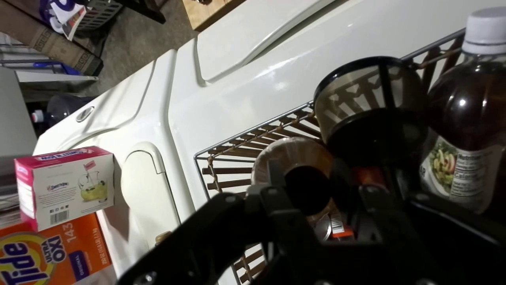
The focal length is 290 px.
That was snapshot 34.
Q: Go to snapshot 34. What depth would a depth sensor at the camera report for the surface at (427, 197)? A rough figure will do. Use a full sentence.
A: In camera coordinates, the surface at (427, 197) has a depth of 12 cm.
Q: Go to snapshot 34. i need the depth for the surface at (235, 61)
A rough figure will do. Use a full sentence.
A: The distance between the lens and the surface at (235, 61) is 45 cm.
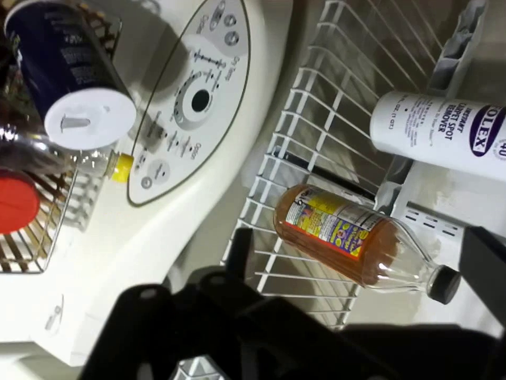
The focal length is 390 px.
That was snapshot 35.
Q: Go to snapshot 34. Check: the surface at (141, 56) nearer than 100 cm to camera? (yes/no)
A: no
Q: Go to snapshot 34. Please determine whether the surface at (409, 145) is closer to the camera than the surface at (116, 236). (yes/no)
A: yes
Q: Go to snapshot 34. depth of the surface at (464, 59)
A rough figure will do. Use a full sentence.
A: The image puts the surface at (464, 59) at a depth of 20 cm.
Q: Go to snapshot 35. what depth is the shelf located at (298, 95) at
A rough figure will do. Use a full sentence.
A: From the look of it, the shelf located at (298, 95) is 40 cm from the camera.
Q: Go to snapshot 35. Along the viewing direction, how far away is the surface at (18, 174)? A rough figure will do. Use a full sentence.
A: The distance between the camera and the surface at (18, 174) comes out to 43 cm.
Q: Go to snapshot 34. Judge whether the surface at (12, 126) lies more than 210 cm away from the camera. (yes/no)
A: no
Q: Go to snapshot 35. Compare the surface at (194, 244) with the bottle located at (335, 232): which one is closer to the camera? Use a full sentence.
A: Looking at the surface at (194, 244) and the bottle located at (335, 232), what sits nearer the lens is the bottle located at (335, 232).
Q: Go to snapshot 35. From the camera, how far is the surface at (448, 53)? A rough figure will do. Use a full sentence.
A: The depth at the surface at (448, 53) is 54 cm.
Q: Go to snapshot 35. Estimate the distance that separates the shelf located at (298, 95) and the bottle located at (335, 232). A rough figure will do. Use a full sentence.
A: The shelf located at (298, 95) and the bottle located at (335, 232) sit about 15 cm from each other.
